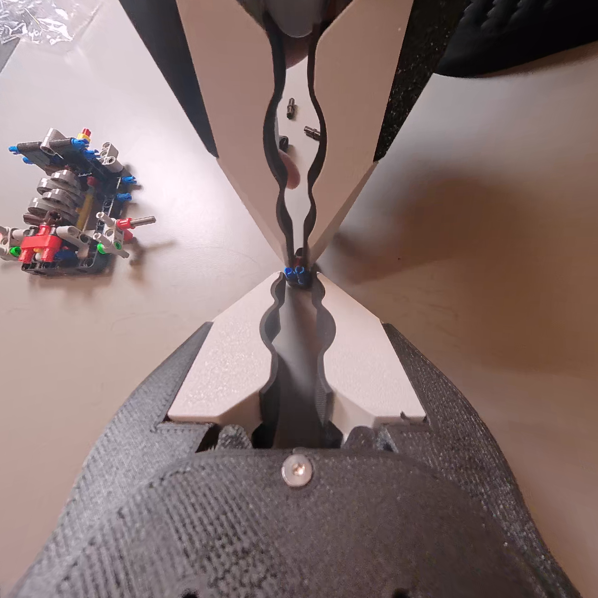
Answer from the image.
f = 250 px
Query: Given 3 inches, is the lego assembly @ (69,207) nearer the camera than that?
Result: no
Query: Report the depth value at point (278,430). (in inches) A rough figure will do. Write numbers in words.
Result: five inches
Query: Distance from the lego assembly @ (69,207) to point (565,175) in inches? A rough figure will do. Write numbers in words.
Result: thirteen inches
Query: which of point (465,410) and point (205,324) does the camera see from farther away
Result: point (205,324)
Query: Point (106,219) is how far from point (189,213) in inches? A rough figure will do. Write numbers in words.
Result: two inches
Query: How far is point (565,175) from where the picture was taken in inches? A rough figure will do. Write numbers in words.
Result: six inches
